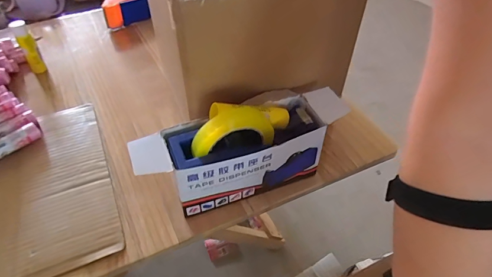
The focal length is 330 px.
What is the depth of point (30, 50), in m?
0.682
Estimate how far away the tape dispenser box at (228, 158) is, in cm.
46.9
